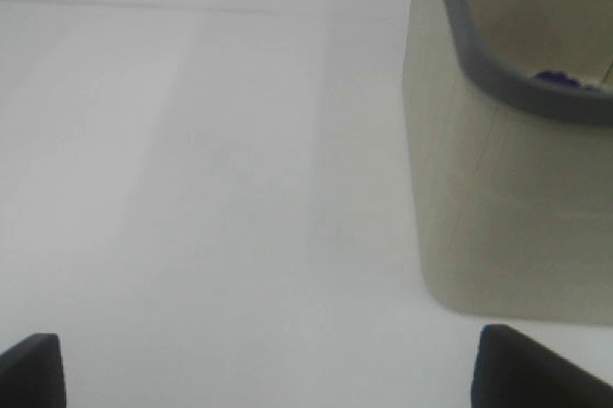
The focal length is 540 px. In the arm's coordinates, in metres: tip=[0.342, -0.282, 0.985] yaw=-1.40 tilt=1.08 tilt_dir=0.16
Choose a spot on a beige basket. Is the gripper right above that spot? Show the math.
Beige basket: pixel (510, 170)
Spot straight below the gripper: below the picture
Gap right in the picture ≈ 0.127 m
Gap up in the picture ≈ 0.144 m
Picture right, in the arm's axes = (cos(yaw), sin(yaw)) = (cos(-1.40), sin(-1.40)) = (0.170, -0.985)
Picture up, in the arm's axes = (-sin(yaw), cos(yaw)) = (0.985, 0.170)
Move = gap right * picture right + gap up * picture up = 0.127 * (0.170, -0.985) + 0.144 * (0.985, 0.170) = (0.163, -0.101) m
Goal = tip + move = (0.342, -0.282) + (0.163, -0.101) = (0.505, -0.383) m
Distance to move = sqrt(0.163^2 + (-0.101)^2) = 0.192 m
Lined up (within 0.02 m)? 0.192 >= 0.02, so no
